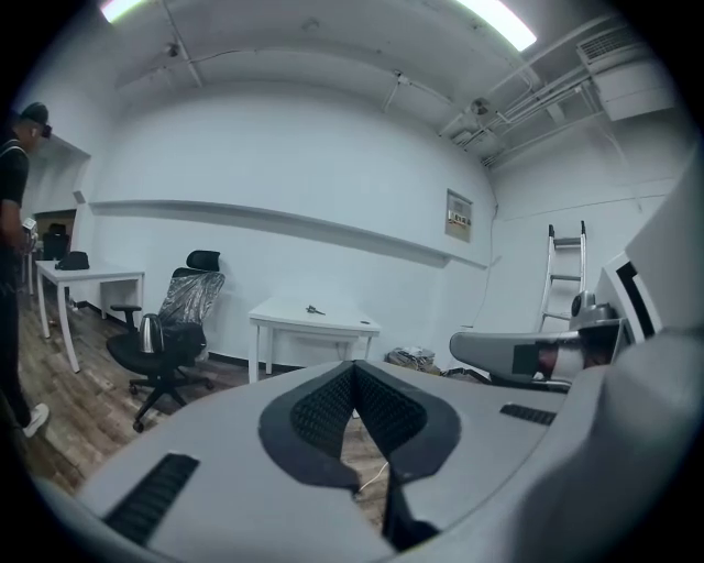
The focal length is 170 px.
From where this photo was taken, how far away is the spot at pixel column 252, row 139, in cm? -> Roughly 112.7 cm.
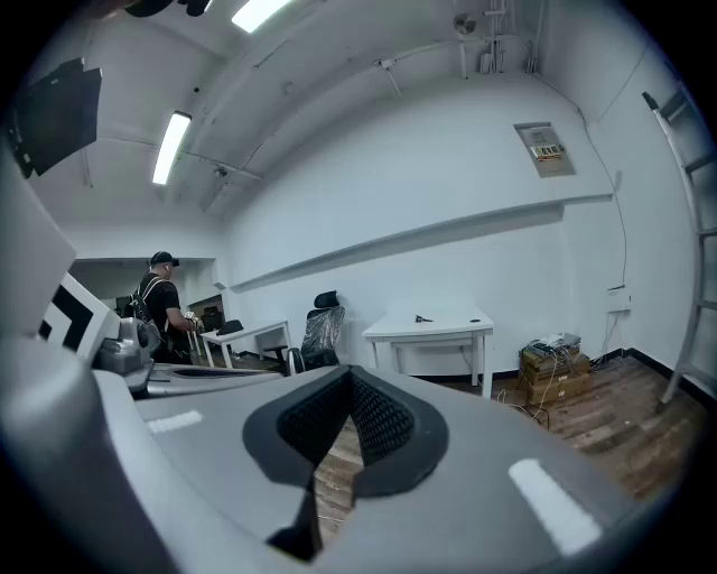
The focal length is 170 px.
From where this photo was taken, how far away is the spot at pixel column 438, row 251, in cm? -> Roughly 142.4 cm.
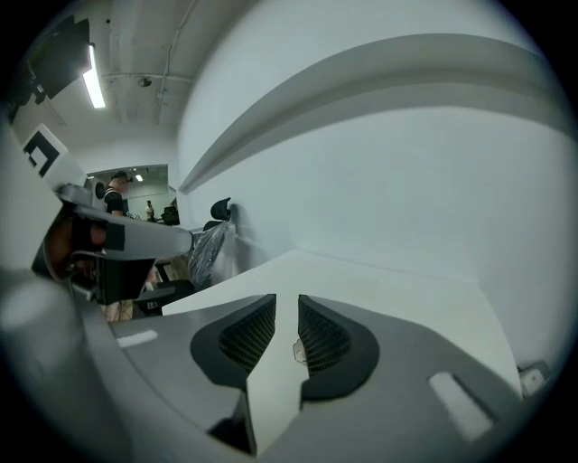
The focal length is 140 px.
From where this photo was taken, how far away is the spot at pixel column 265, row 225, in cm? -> Roughly 86.5 cm.
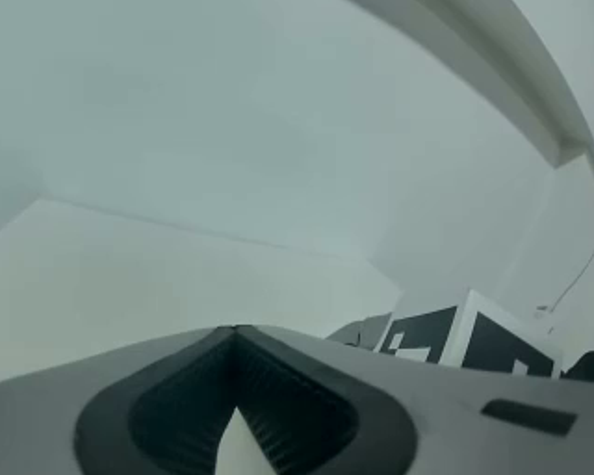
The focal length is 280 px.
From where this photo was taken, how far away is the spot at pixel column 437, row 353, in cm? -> Roughly 10.9 cm.
